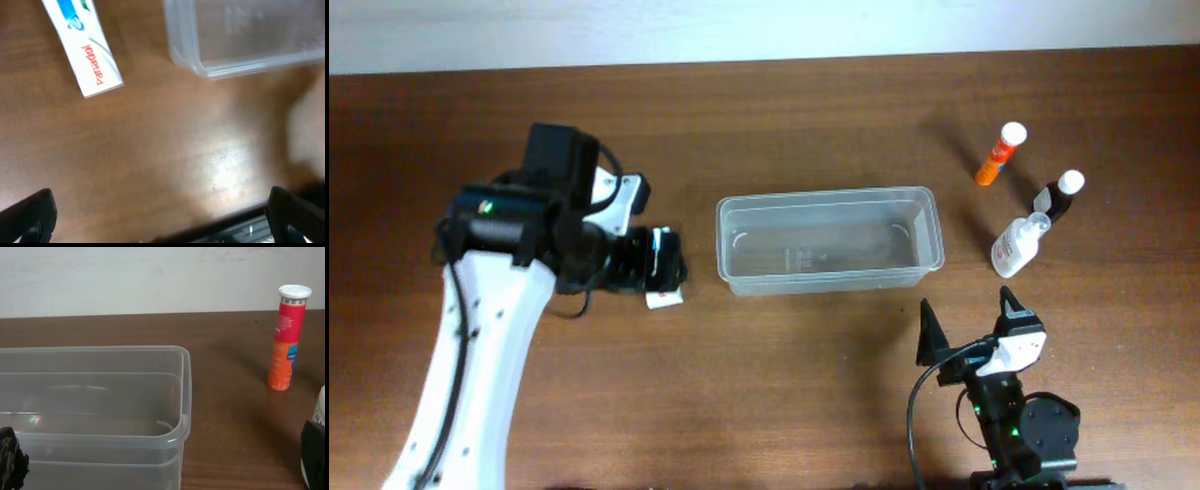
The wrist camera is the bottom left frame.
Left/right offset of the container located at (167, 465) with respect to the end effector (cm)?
right by 1.5cm
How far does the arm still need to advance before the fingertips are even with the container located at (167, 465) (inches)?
3.1in
